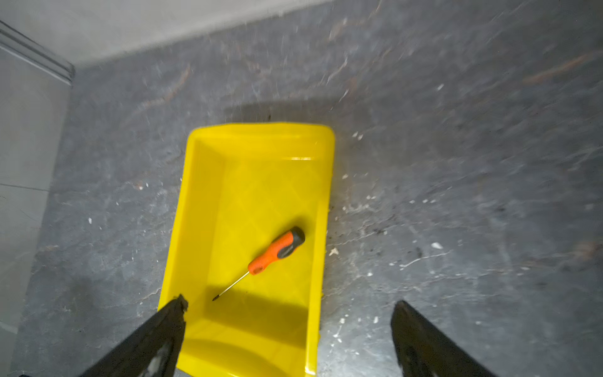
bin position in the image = x=261, y=130
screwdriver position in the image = x=274, y=254
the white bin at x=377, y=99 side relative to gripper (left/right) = no white bin visible
